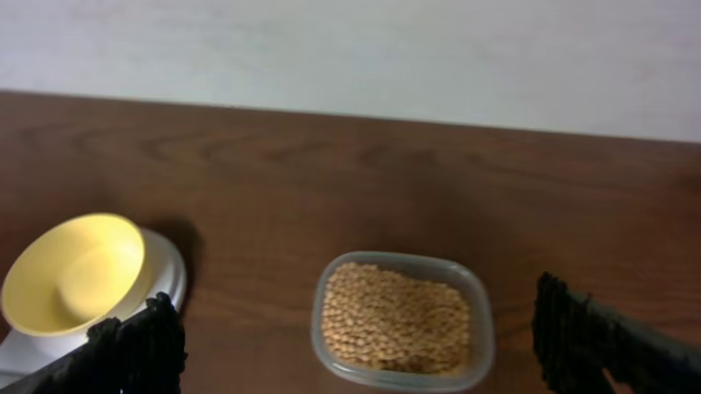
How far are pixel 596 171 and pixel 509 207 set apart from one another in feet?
0.610

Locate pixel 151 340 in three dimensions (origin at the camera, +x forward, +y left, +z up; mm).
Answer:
(79, 44, -33)

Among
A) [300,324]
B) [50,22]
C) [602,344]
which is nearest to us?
[602,344]

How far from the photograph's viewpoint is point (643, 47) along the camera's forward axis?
1.628ft

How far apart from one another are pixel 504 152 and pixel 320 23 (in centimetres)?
35.1

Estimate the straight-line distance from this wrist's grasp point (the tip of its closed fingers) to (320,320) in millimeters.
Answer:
238

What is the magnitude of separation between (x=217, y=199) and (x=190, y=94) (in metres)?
0.211

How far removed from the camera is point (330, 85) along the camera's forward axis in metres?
0.560

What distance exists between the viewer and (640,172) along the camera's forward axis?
22.68 inches

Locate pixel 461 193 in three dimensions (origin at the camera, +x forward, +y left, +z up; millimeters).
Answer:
(521, -168, 3)

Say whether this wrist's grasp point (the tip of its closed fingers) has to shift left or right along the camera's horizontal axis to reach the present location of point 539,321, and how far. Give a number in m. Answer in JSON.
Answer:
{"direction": "right", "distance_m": 0.049}

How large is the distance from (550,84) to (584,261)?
27.1 centimetres

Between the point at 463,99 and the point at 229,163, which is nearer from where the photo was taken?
the point at 229,163

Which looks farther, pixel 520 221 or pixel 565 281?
pixel 520 221

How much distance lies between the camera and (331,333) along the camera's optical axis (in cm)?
31.6

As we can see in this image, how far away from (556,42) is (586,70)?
7.8 cm

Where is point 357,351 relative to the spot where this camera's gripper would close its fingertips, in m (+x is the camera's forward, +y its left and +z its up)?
(0.219, -0.010, -0.104)

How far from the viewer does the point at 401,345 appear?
0.327 m

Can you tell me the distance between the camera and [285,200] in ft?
1.600

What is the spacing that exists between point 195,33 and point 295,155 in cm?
21.9

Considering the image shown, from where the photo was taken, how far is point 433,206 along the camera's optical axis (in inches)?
19.77

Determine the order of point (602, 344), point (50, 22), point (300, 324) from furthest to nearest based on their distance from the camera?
point (50, 22) > point (300, 324) > point (602, 344)

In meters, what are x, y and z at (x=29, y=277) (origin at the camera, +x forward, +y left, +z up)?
(0.334, 0.302, -0.078)

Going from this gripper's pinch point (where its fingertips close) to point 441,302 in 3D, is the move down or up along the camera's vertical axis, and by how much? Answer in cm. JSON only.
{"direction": "down", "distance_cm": 7.5}

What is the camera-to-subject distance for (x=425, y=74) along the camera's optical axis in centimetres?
54.0

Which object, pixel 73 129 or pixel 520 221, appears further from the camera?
pixel 73 129

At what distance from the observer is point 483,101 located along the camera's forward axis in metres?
0.574
